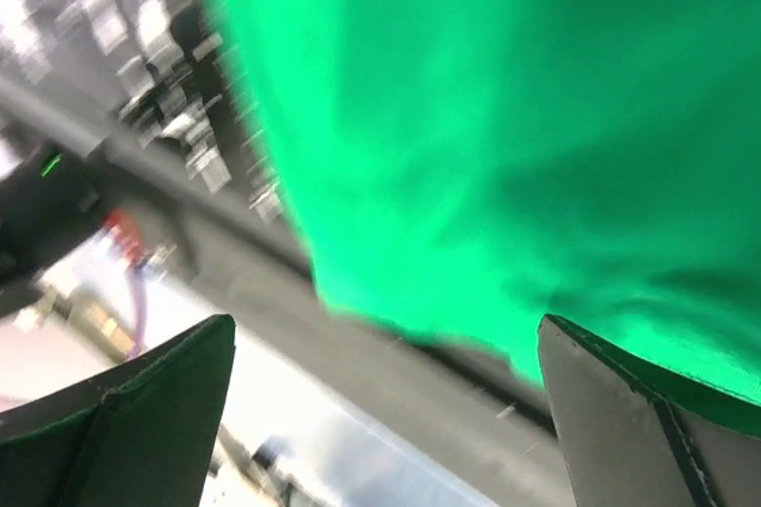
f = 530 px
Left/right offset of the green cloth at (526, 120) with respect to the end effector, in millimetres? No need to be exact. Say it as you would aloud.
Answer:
Thirty-six millimetres right.
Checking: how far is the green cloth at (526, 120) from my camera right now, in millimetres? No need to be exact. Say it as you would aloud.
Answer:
One hundred thirty-three millimetres.
